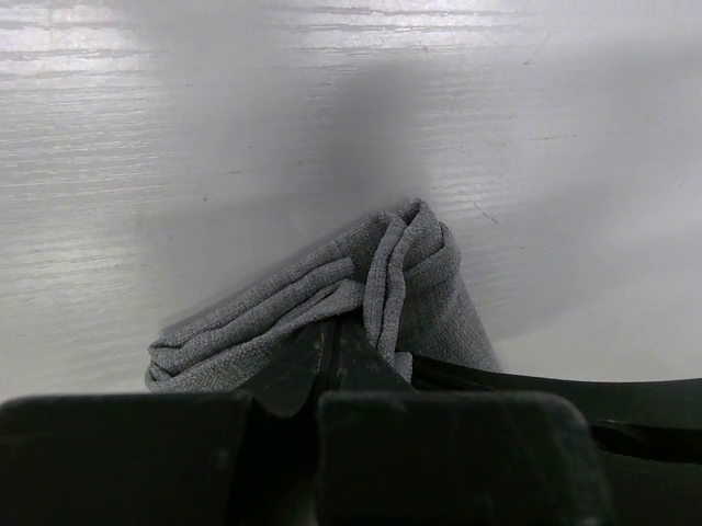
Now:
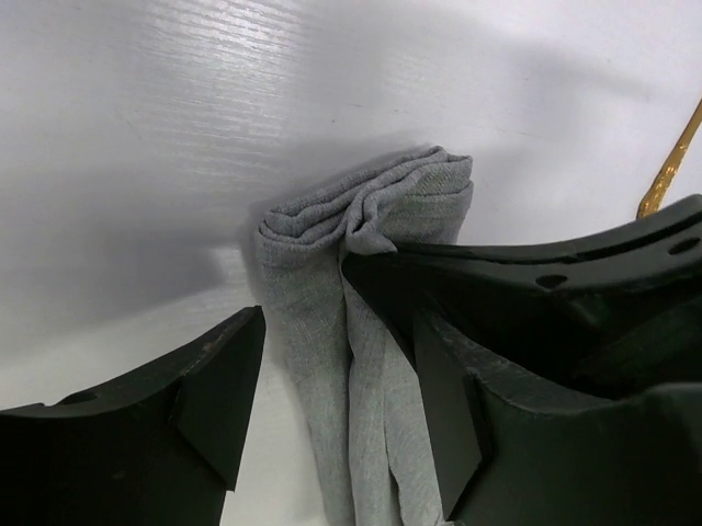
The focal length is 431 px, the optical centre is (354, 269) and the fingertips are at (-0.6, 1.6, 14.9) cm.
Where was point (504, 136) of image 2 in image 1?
[504, 149]
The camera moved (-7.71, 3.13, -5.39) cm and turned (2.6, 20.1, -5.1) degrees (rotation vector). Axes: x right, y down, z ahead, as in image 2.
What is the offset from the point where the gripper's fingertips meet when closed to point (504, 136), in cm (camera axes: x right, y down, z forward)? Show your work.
Match in image 1: (504, 149)
Lens distortion: small
With the camera's turn undone = (504, 149) rotated by (-2.6, -20.1, 5.1) degrees = (355, 183)
Disparity in x = 355 - 504 = -149 px
Pixels from centre = 355 - 354 = 1 px
Depth = (focal length * move right - pixels from centre * move ahead) / disparity = (431 * (-7.71) - 1 * (-5.39)) / (-149) = (-3323.01 - (-5.39)) / (-149) = -3317.62 / (-149) = 22.3 cm
Right of the camera = (x - centre x) * depth / focal length = (504 - 354) * 22.3 / 431 = 7.8 cm
Down from the camera = (y - centre y) * depth / focal length = (136 - 269) * 22.3 / 431 = -6.9 cm
From the fingertips = (right, down, depth) - fingertips = (7.8, -6.9, 22.3) - (-0.6, 1.6, 14.9) = (8.4, -8.5, 7.4) cm
Between the fingers? no
